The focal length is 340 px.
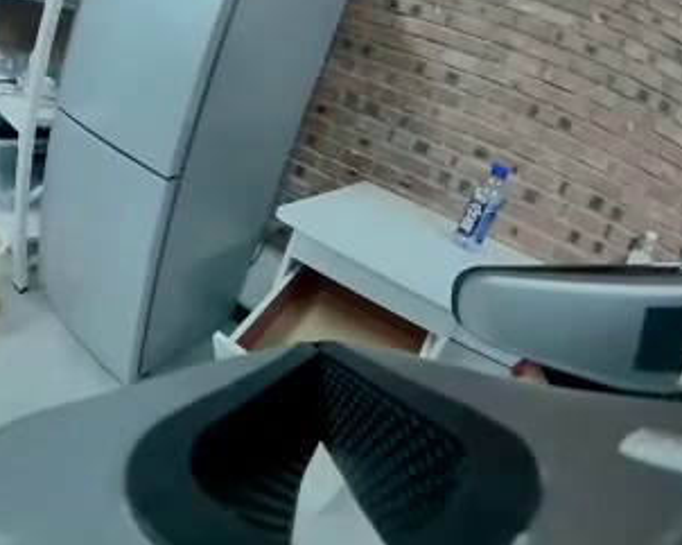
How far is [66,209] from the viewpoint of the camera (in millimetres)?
758

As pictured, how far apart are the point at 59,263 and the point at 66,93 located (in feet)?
1.642

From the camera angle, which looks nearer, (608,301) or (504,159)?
(608,301)

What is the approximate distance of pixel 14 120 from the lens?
0.698 meters

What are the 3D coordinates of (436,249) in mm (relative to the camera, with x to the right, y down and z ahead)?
(204, -44, 721)

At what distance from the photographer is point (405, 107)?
97.0 cm

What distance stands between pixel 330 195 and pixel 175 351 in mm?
741

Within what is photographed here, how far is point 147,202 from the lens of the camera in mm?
639

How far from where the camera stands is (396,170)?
41.22 inches

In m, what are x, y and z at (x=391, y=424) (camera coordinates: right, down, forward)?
(0.012, 0.035, 0.080)

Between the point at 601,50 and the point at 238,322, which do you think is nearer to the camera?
the point at 601,50

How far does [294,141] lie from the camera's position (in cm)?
112.1

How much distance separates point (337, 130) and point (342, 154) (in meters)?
0.086

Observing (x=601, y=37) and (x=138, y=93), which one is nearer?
(x=138, y=93)

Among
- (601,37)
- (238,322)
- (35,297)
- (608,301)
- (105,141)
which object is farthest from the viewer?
(238,322)

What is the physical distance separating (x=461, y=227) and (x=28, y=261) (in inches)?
53.70

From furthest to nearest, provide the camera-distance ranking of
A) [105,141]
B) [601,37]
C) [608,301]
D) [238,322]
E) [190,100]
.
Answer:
[238,322], [601,37], [105,141], [190,100], [608,301]

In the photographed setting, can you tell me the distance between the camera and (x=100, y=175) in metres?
0.670

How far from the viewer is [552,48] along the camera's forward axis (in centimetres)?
77.7

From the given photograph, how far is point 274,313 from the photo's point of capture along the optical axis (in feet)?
2.211

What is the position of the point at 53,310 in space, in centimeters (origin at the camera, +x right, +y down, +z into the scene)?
(-94.7, 18.1, 94.6)

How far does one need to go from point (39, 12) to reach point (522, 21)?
2527 millimetres

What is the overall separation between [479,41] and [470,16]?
85 millimetres
